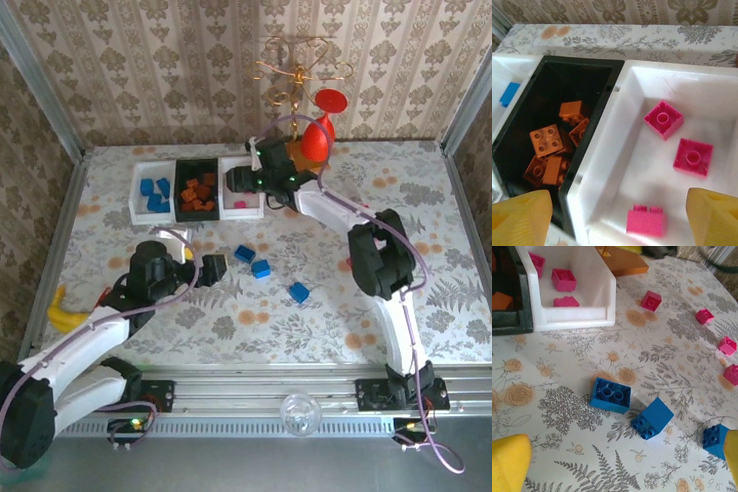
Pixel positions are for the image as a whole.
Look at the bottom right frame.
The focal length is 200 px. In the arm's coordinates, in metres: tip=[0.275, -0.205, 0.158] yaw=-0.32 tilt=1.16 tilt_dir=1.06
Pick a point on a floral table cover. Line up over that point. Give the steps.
Floral table cover: at (550, 374)
Where the gripper would land: (568, 485)
Offset right in the picture ~ -0.043 m
Offset up in the picture ~ 0.121 m
Picture right, in the arm's axes = (cos(yaw), sin(yaw)) = (cos(-0.32), sin(-0.32)) = (0.949, -0.315)
Picture up, in the arm's axes = (-sin(yaw), cos(yaw)) = (0.315, 0.949)
Move = offset right * picture right + offset up * picture up = -0.043 * (0.949, -0.315) + 0.121 * (0.315, 0.949) = (-0.003, 0.128) m
Goal = tip + move = (0.275, -0.205) + (-0.003, 0.128) = (0.272, -0.077) m
Length of the move = sqrt((-0.003)**2 + 0.128**2) = 0.128 m
Lined up to begin with (within 0.02 m)? 0.128 >= 0.02, so no
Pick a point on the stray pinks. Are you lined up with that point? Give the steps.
Stray pinks: at (728, 345)
Where the gripper would land: (568, 485)
Offset right in the picture ~ 0.296 m
Offset up in the picture ~ 0.281 m
Picture right, in the arm's axes = (cos(yaw), sin(yaw)) = (cos(-0.32), sin(-0.32)) = (0.949, -0.315)
Picture up, in the arm's axes = (-sin(yaw), cos(yaw)) = (0.315, 0.949)
Move = offset right * picture right + offset up * picture up = 0.296 * (0.949, -0.315) + 0.281 * (0.315, 0.949) = (0.369, 0.173) m
Goal = tip + move = (0.275, -0.205) + (0.369, 0.173) = (0.644, -0.032) m
Length of the move = sqrt(0.369**2 + 0.173**2) = 0.408 m
Lined up (within 0.02 m)? 0.408 >= 0.02, so no
